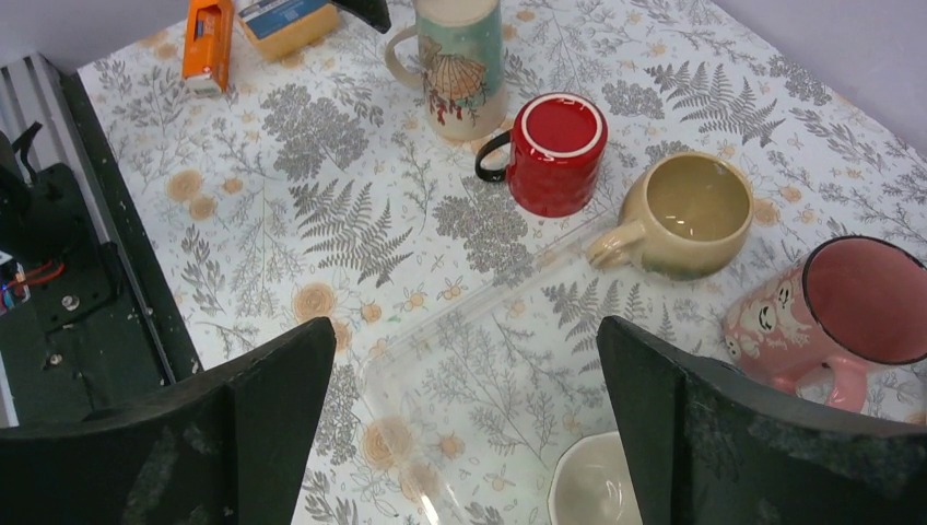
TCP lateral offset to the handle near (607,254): right 11.2 cm
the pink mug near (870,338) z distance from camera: 30.9 cm
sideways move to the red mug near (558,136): right 7.8 cm
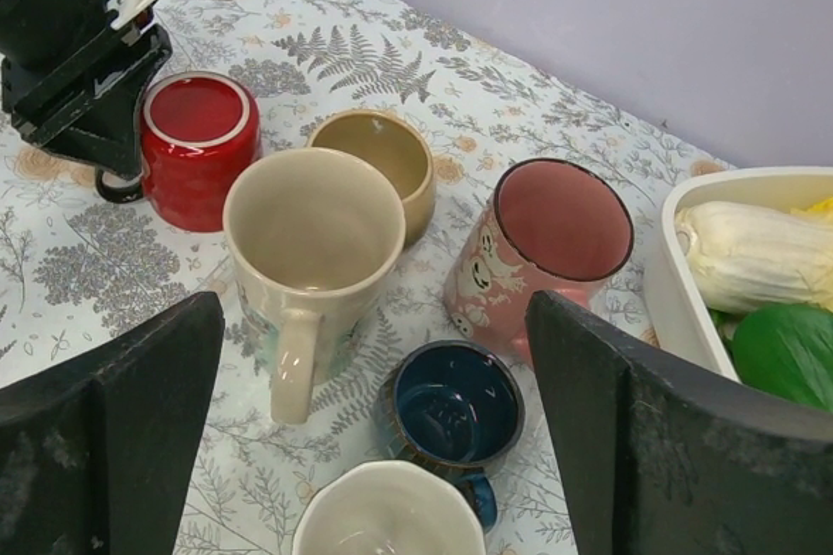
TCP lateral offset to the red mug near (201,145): left 11.3 cm
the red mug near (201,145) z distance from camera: 39.6 cm
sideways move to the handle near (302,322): left 3.5 cm
